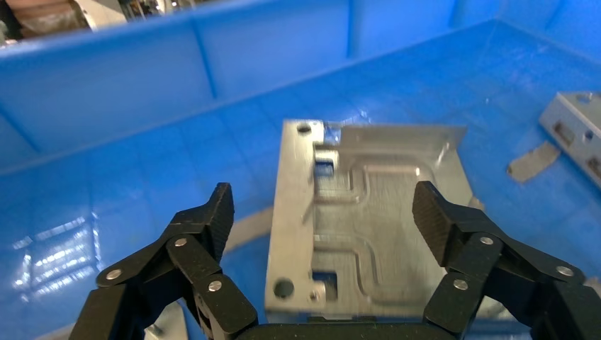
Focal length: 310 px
(1) Ranking the surface at (20, 59) and the surface at (171, 273) by distance from the camera, which comes out farther? Answer in a sentence.
Solution: Of the surface at (20, 59) and the surface at (171, 273), the camera is farther from the surface at (20, 59).
(2) When you look at this photo, can you tell me which of the two, the surface at (531, 307) or the surface at (188, 183), is positioned farther away from the camera that took it? Answer in a sentence.
Solution: Out of the surface at (531, 307) and the surface at (188, 183), the one further from the camera is the surface at (188, 183).
(3) Measure how far the surface at (20, 59) and the surface at (18, 251) are from each other. Answer in a sentence.
Solution: From the surface at (20, 59) to the surface at (18, 251) it is 5.6 inches.
